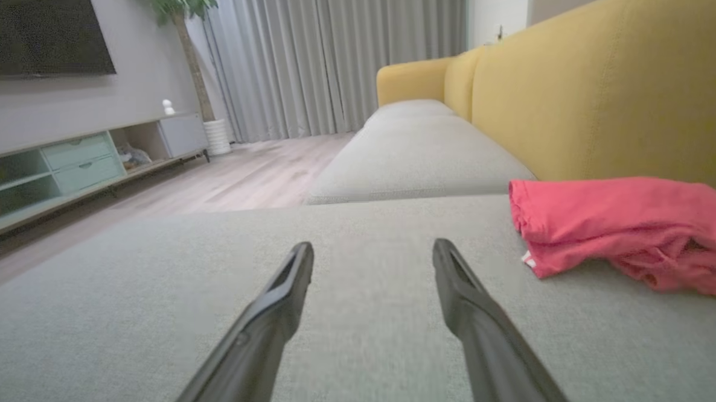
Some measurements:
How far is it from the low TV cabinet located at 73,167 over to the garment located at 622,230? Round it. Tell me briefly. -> Estimated: 8 ft.
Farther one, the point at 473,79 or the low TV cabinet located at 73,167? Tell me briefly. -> The low TV cabinet located at 73,167 is farther.
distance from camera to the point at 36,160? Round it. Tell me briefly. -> That's 6 ft.
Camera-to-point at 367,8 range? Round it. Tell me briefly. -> Maybe 11 ft.
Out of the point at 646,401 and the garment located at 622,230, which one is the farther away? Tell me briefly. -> I'd go with the garment located at 622,230.
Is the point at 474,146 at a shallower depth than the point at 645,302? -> no
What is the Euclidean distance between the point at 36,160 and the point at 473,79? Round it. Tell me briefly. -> Around 8 ft.
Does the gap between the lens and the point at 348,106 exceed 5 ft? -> yes
